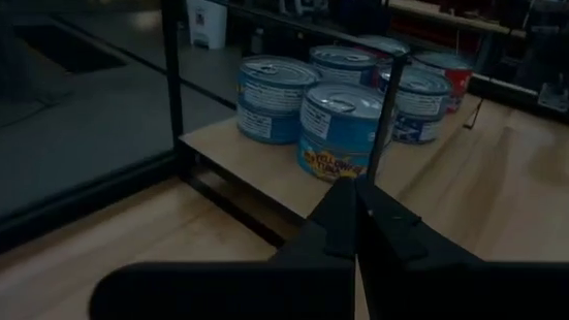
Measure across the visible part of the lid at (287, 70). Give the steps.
Physical size ≈ 7.7 cm
Opposite edges: (242, 64), (319, 75)
Size in the image = √((319 - 242)² + (75 - 64)²) = 78 px
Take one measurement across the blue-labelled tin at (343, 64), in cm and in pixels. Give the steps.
Physical size ≈ 7.5 cm
Opposite edges: (310, 60), (373, 68)
Size in the image = √((373 - 310)² + (68 - 60)²) = 64 px
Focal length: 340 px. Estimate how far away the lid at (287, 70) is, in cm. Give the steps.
Depth = focal length · physical size / size in the image = 340 · 7.7 / 78 = 33.6 cm
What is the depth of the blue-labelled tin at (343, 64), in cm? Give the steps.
Depth = focal length · physical size / size in the image = 340 · 7.5 / 64 = 39.8 cm
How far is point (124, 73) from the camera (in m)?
2.425
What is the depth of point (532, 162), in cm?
47.2
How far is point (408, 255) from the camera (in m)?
0.060
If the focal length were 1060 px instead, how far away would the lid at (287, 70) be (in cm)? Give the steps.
Depth = focal length · physical size / size in the image = 1060 · 7.7 / 78 = 104.6 cm
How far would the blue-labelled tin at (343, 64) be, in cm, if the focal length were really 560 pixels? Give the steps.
Depth = focal length · physical size / size in the image = 560 · 7.5 / 64 = 65.6 cm
